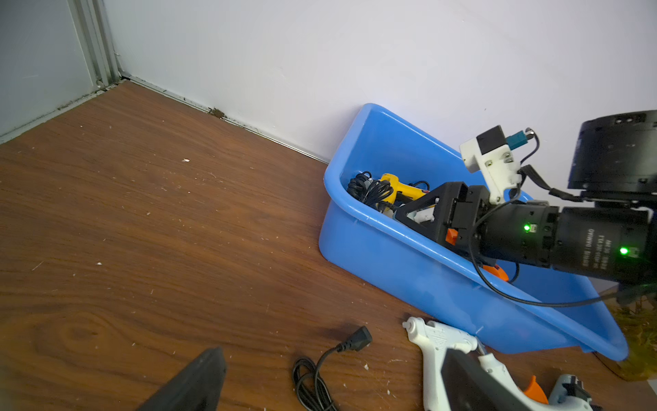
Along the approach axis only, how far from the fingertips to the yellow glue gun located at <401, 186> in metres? ~0.334 meters.
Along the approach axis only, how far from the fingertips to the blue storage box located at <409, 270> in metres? ~0.158 meters.
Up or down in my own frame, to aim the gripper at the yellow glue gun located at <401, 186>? Down.
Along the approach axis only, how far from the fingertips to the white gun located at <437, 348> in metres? ~0.125 meters.
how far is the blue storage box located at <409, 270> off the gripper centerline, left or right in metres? Right 0.096 meters.
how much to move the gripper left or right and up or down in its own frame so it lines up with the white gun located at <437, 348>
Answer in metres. Right 0.135 meters, down 0.172 meters.
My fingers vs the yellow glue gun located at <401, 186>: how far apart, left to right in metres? Right 0.131 meters.
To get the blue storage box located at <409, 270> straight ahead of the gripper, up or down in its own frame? Down.
